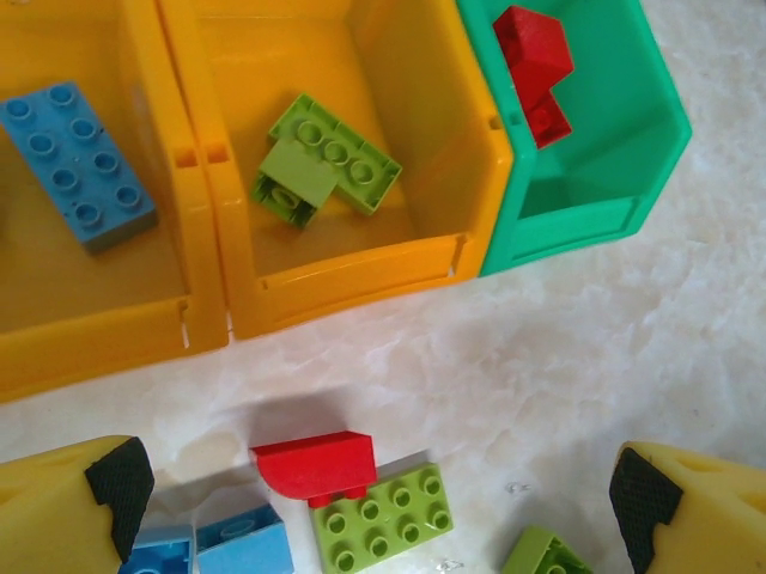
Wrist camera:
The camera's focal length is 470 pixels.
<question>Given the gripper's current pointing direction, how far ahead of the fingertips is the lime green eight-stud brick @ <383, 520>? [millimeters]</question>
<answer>76 mm</answer>
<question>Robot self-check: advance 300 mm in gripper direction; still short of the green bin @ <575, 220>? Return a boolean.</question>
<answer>False</answer>
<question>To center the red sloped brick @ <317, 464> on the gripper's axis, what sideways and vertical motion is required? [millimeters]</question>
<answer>24 mm to the left; 72 mm down</answer>
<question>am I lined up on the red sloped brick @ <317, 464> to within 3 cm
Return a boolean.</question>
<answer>False</answer>
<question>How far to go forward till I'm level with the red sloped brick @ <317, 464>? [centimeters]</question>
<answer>6.8 cm</answer>
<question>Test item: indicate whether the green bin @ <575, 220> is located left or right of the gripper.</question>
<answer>Right</answer>
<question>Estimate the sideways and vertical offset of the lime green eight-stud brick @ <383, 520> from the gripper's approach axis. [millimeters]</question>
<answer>2 mm to the right; 115 mm down</answer>
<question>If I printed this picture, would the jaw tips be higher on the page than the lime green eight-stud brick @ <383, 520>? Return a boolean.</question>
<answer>True</answer>
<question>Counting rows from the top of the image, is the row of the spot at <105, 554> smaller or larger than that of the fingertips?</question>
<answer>Larger</answer>
